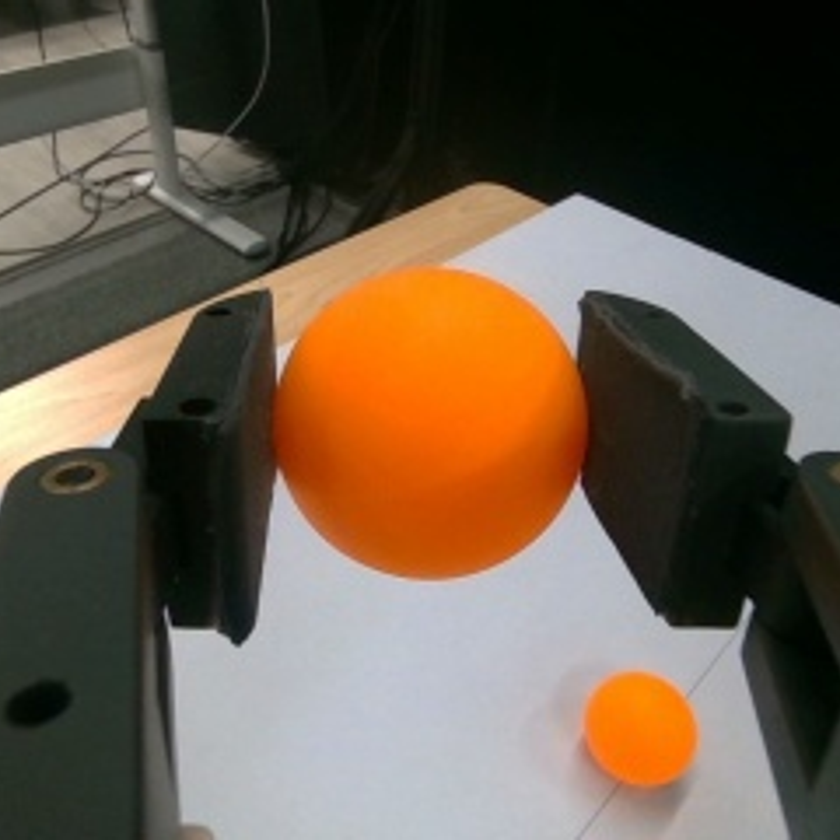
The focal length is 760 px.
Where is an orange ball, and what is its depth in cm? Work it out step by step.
Position in the image: (638, 715)
Endpoints: (640, 673), (640, 785)
Apparent size = 785 - 673 = 112 px
Physical size ≈ 3.8 cm
Distance from the camera = focal length · physical size / apparent size = 760 · 3.8 / 112 = 25.8 cm
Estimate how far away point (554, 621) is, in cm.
34.0
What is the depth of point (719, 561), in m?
0.087
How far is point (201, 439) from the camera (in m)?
0.082
